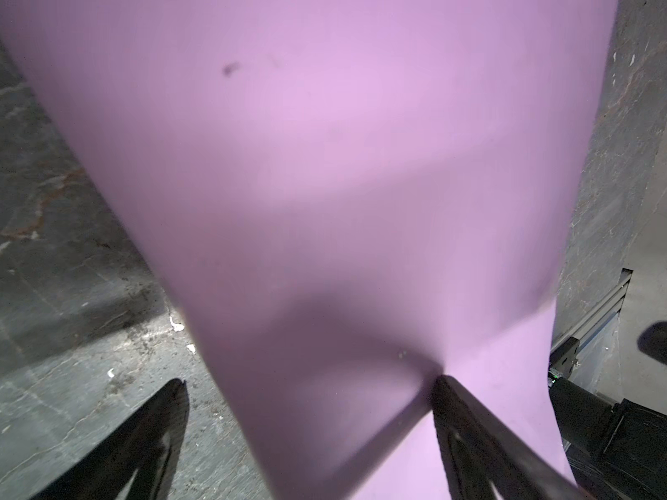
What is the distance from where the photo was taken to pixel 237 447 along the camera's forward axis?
0.508 feet

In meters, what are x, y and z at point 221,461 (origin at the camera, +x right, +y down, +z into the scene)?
(-0.061, 0.107, 0.151)

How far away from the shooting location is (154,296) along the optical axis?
0.11 metres

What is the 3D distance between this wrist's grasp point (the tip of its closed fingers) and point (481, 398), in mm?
66

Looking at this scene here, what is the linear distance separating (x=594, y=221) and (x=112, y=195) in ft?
1.61

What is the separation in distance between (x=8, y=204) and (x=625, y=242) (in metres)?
0.69

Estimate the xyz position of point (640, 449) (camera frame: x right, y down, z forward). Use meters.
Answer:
(0.313, 0.192, 0.327)

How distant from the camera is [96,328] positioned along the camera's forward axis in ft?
0.33

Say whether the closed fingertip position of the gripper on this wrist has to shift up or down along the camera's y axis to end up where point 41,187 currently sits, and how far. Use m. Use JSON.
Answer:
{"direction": "up", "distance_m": 0.065}

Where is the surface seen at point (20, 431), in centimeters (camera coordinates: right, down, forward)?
(-11.5, 6.2, 9.5)

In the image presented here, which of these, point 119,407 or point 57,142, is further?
point 119,407

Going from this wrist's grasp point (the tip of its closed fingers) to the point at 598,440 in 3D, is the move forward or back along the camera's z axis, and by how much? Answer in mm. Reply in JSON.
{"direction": "forward", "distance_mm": 253}

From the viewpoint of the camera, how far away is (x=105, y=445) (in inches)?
2.47

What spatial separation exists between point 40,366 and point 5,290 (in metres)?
0.03

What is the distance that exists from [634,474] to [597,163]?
0.30 meters

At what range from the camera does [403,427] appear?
3.60 inches

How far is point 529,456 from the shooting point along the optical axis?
6.7 cm

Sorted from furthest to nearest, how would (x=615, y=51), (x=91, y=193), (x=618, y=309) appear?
(x=618, y=309)
(x=615, y=51)
(x=91, y=193)

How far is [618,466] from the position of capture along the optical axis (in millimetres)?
331

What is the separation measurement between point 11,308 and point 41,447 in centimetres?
5.5

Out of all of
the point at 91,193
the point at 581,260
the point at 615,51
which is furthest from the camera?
the point at 581,260

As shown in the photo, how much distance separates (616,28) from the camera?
0.27 m

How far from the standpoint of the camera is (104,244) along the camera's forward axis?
0.09 meters

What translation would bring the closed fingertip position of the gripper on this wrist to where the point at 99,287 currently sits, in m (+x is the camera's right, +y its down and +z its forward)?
(-0.077, -0.034, 0.001)

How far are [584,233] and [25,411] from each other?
0.50m

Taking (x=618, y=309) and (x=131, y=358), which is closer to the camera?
(x=131, y=358)
